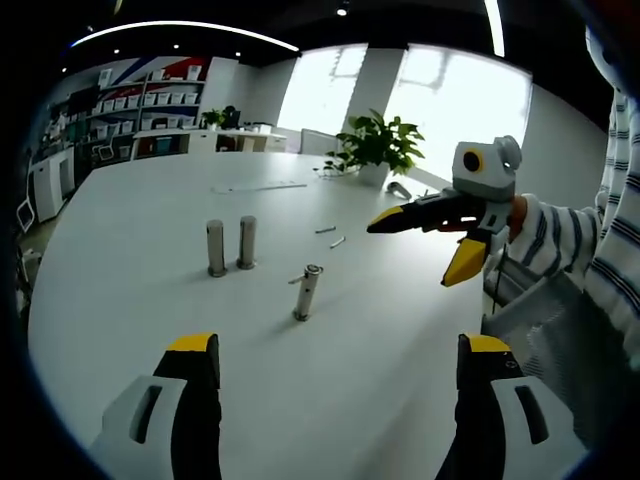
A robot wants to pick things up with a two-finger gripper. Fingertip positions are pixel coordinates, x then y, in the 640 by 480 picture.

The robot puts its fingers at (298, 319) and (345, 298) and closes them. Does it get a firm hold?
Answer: No

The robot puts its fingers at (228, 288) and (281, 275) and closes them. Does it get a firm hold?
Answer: No

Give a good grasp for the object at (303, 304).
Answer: [[282, 305], [322, 276]]

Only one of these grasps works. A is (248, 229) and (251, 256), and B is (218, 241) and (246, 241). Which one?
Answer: A

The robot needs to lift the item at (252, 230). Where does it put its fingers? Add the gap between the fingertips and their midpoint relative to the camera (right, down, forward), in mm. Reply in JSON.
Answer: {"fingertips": [[233, 240], [261, 240]], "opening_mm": 35, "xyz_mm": [-106, -6, 244]}

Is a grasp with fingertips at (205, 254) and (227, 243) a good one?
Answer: Yes

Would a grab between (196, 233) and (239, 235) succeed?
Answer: No

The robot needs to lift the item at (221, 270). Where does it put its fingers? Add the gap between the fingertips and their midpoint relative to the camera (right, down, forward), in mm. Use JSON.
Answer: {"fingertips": [[198, 248], [232, 247]], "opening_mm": 41, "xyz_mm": [-134, 3, 214]}

